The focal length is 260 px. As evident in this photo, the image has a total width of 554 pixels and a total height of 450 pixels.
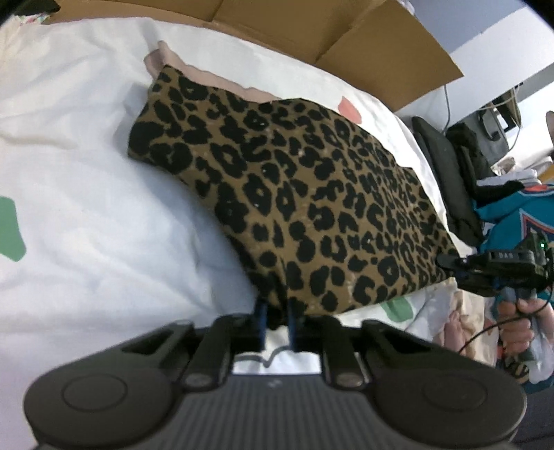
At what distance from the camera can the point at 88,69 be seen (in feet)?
0.445

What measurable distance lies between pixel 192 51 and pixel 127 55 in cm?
7.5

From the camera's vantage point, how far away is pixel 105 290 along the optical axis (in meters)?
0.114

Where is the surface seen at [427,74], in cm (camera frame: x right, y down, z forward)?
(24.0, -26.3, 29.0)

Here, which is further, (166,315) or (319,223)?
(319,223)

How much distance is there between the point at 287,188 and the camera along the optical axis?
17.5 centimetres

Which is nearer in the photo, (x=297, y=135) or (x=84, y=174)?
(x=84, y=174)

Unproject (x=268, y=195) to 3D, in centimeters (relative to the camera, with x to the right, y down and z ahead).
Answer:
(-0.5, -2.8, 16.1)

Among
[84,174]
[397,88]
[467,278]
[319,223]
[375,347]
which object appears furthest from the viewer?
[397,88]

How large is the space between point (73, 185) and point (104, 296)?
0.229ft

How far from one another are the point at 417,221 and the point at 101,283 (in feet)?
1.057

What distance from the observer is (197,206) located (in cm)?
15.3

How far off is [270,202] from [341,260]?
6.7 cm

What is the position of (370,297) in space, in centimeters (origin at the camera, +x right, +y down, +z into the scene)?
(7.3, 4.4, 18.7)

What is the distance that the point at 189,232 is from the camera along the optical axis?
14.6 cm

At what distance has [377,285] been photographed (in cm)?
19.4

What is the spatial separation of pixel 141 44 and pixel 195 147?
0.163m

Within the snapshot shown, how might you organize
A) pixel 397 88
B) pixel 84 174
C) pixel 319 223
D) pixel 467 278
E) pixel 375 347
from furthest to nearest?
1. pixel 397 88
2. pixel 467 278
3. pixel 319 223
4. pixel 84 174
5. pixel 375 347

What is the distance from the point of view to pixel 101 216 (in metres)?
0.123

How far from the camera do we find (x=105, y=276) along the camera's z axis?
0.117 m

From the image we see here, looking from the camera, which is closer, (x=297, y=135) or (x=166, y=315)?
(x=166, y=315)

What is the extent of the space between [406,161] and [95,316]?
43.8 cm

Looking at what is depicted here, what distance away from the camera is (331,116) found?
0.223 metres
